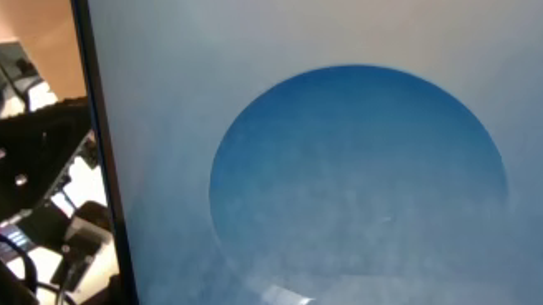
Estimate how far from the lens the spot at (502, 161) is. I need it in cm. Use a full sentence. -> The depth of the spot at (502, 161) is 7.9 cm.
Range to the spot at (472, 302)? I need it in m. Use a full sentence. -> Looking through the camera, the spot at (472, 302) is about 0.088 m away.
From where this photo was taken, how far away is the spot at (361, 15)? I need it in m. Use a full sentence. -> Along the camera's viewing axis, the spot at (361, 15) is 0.074 m out.
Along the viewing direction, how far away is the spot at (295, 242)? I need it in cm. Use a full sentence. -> The spot at (295, 242) is at a depth of 9.0 cm.
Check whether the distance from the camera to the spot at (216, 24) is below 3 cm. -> No
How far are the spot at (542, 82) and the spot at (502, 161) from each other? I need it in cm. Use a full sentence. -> From the spot at (542, 82) to the spot at (502, 161) it is 1.4 cm.
